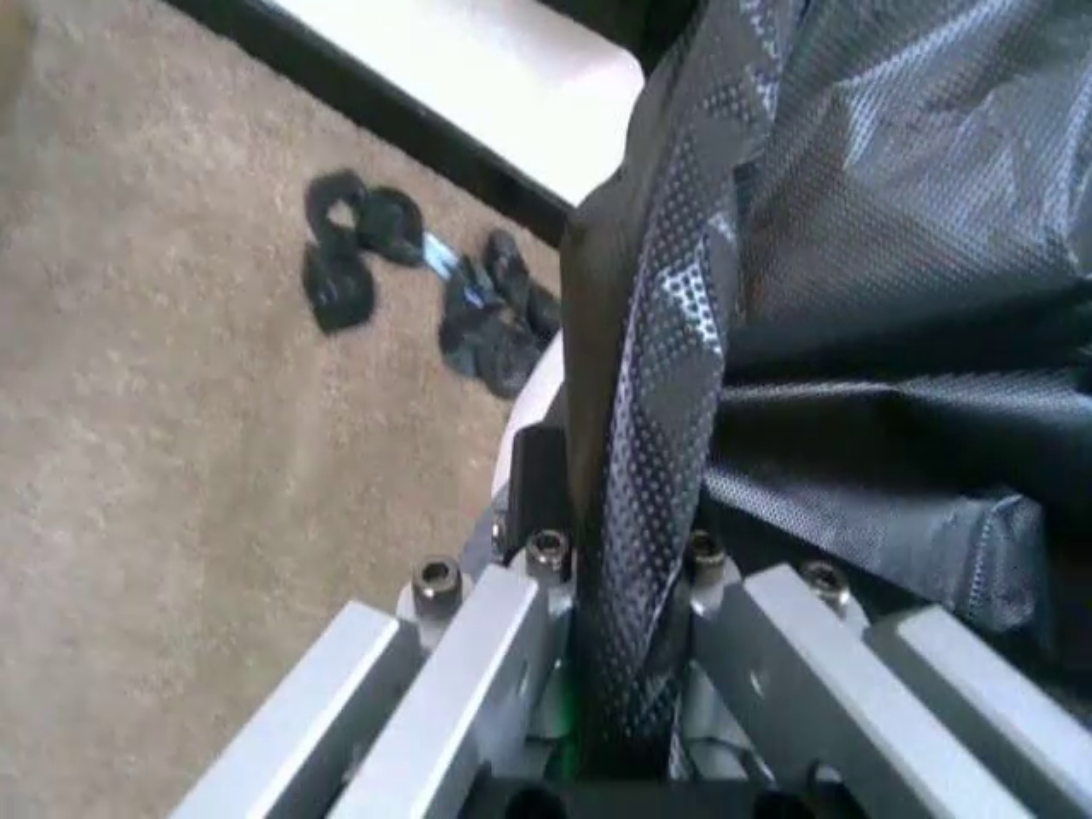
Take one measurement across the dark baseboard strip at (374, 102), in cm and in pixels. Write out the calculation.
Physical span ≈ 4.5 cm
Endpoints: (360, 125), (388, 82)
Apparent span = √((388 − 360)² + (125 − 82)²) = 51 px
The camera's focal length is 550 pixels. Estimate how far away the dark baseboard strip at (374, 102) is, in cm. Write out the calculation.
Distance = focal length × physical span ÷ apparent span = 550 × 4.5 ÷ 51 = 48.5 cm
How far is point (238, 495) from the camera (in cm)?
40.0
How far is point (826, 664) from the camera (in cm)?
6.8
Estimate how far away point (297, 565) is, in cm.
41.3
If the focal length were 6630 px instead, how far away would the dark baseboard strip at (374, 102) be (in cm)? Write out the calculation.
Distance = focal length × physical span ÷ apparent span = 6630 × 4.5 ÷ 51 = 585.0 cm
